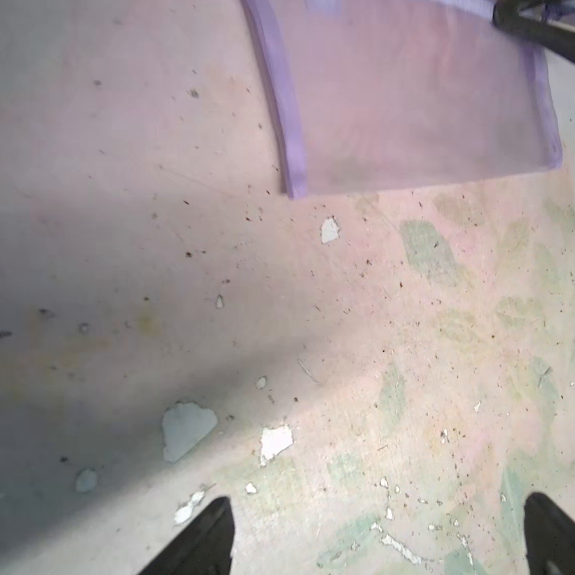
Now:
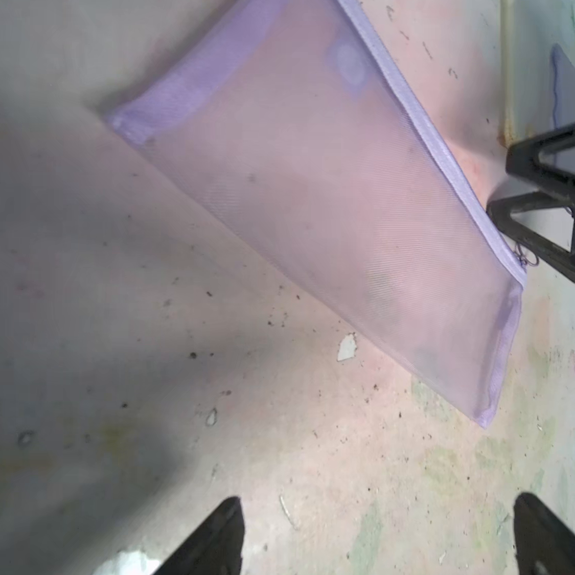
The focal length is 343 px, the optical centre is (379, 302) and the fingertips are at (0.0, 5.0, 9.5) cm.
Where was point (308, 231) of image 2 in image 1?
[262, 130]
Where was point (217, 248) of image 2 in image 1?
[182, 162]
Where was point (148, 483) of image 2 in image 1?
[183, 354]
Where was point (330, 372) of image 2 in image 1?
[318, 254]
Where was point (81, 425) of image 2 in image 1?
[119, 316]
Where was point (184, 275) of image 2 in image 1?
[160, 191]
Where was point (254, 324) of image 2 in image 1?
[234, 222]
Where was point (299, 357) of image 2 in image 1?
[283, 244]
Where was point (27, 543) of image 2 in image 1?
[109, 398]
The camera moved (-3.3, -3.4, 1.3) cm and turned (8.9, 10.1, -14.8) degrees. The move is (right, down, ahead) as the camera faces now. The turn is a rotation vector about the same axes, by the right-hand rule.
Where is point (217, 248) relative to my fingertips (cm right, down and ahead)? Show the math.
Same point in image 1: (182, 162)
Lens distortion: small
With the camera's turn undone = (182, 162) rotated by (-8.9, -10.1, 14.8) degrees = (149, 154)
Disparity in y = 154 - 248 = -94 px
Pixels from centre = 154 - 302 = -148 px
Depth = (focal length * move down - pixels from centre * move ahead) / disparity = (343 * (-3.4) - (-148) * 1.3) / (-94) = (-1166.2 - (-192.4)) / (-94) = -973.8 / (-94) = 10.4 cm
Right of the camera = (x - centre x) * depth / focal length = (217 - 379) * 10.4 / 343 = -4.9 cm
Down from the camera = (y - centre y) * depth / focal length = (248 - 302) * 10.4 / 343 = -1.6 cm
From the fingertips = (right, down, depth) - fingertips = (-4.9, -1.6, 10.4) - (0.0, 5.0, 9.5) = (-4.9, -6.6, 0.9) cm
Would the fingertips close on that exact spot? no
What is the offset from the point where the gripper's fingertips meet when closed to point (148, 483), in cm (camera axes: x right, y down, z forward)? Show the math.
Same point in image 1: (183, 354)
Lens distortion: small
With the camera's turn undone = (183, 354) rotated by (-8.9, -10.1, 14.8) degrees = (70, 351)
Disparity in y = 351 - 483 = -132 px
Pixels from centre = 351 - 302 = 49 px
Depth = (focal length * move down - pixels from centre * move ahead) / disparity = (343 * (-3.4) - 49 * 1.3) / (-132) = (-1166.2 - 63.7) / (-132) = -1229.9 / (-132) = 9.3 cm
Right of the camera: about -6.3 cm
Down from the camera: about 4.6 cm
From the fingertips = (right, down, depth) - fingertips = (-6.3, 4.6, 9.3) - (0.0, 5.0, 9.5) = (-6.3, -0.4, -0.2) cm
Would the fingertips close on that exact spot? no
